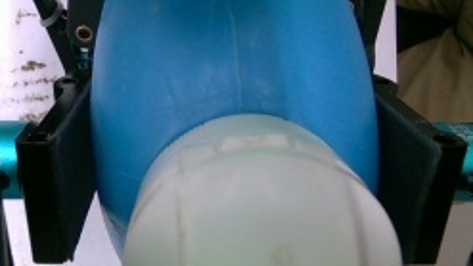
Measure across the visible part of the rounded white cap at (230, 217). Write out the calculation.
Physical span: about 3.5 cm
Edges: (133, 217), (387, 217)
Span in pixels = 387 - 133 = 254 px
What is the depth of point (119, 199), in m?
0.08
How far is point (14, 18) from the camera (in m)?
0.27
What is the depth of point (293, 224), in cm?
5.2
